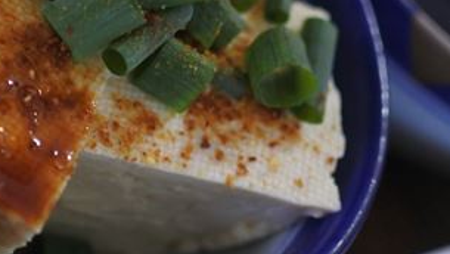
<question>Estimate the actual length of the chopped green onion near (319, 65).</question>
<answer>1.4 cm</answer>
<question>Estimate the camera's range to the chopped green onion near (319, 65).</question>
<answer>19.6 cm</answer>
